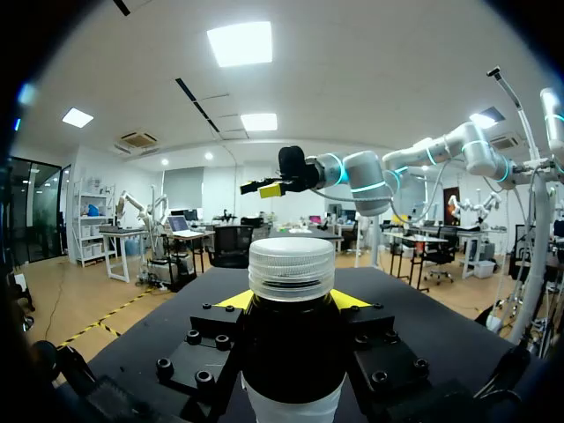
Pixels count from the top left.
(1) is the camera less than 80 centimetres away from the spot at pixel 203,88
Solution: No
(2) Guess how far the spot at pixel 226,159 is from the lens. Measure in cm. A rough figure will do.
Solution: 330 centimetres
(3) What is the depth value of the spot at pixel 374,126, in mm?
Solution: 2255 millimetres
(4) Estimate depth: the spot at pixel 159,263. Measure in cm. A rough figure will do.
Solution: 168 centimetres
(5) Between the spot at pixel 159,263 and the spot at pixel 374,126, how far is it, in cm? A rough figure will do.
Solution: 327 centimetres
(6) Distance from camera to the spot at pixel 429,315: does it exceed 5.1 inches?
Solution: Yes
